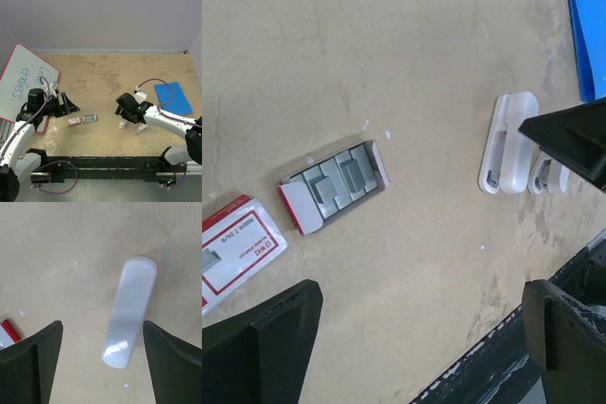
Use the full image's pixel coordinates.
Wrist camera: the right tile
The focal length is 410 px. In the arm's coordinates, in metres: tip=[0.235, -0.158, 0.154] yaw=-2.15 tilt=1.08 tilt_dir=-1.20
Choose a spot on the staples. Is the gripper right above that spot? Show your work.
Staples: at (343, 181)
Where the gripper would land: (267, 257)
Offset right in the picture ≈ 0.055 m
Offset up in the picture ≈ 0.048 m
Picture right, in the arm's axes = (cos(yaw), sin(yaw)) = (cos(-2.15), sin(-2.15)) = (-0.547, -0.837)
Picture up, in the arm's axes = (-sin(yaw), cos(yaw)) = (0.837, -0.547)
Move = offset right · picture right + offset up · picture up = 0.055 · (-0.547, -0.837) + 0.048 · (0.837, -0.547) = (0.010, -0.072) m
Goal = tip + move = (0.235, -0.158) + (0.010, -0.072) = (0.245, -0.230) m
Length of the move = √(0.010² + (-0.072)²) = 0.073 m
Lined up (within 0.02 m)? 0.073 ≥ 0.02, so no
